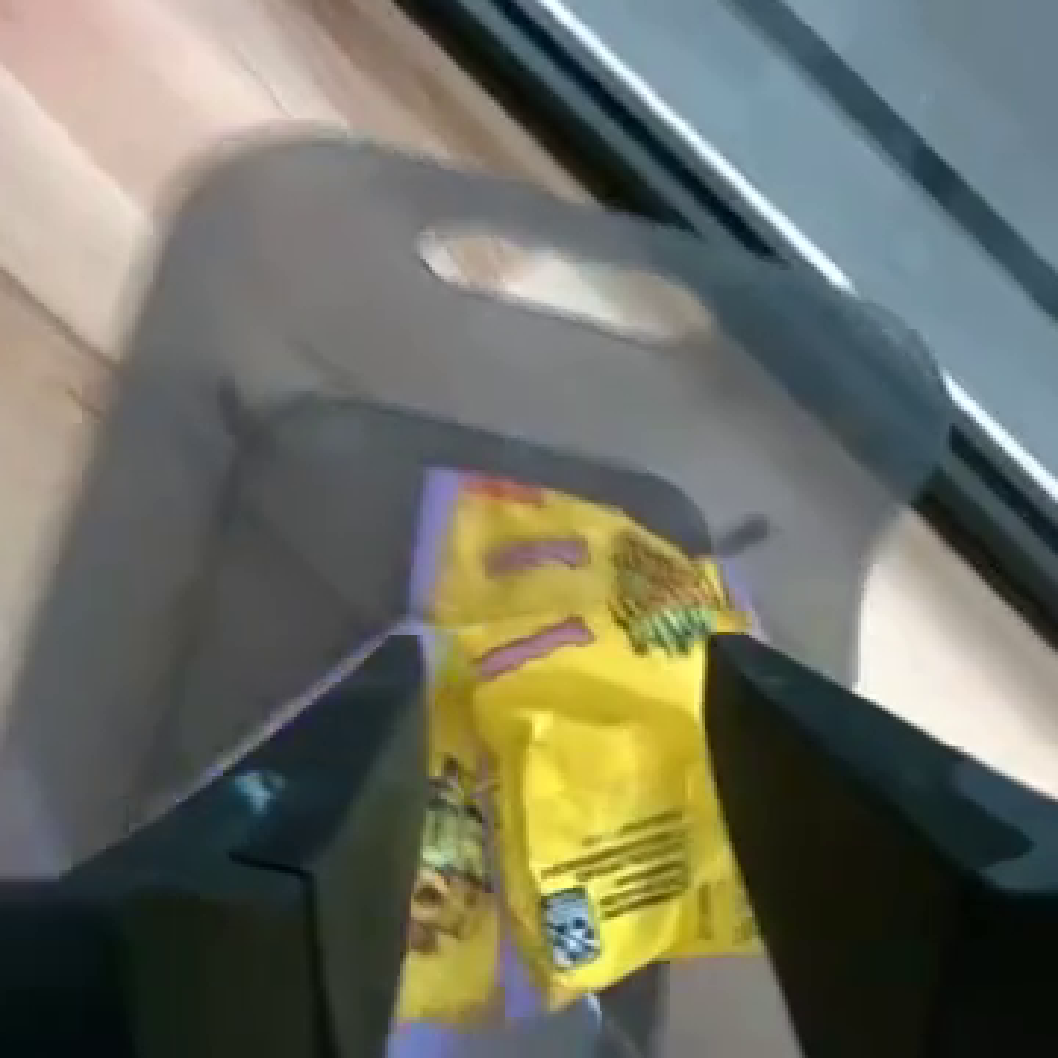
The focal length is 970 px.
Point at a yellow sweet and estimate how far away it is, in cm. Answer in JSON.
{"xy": [580, 721], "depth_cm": 18.4}
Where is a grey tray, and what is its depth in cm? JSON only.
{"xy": [157, 530], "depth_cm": 21.7}
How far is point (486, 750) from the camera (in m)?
0.18
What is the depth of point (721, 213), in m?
0.26
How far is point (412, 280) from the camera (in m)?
0.19
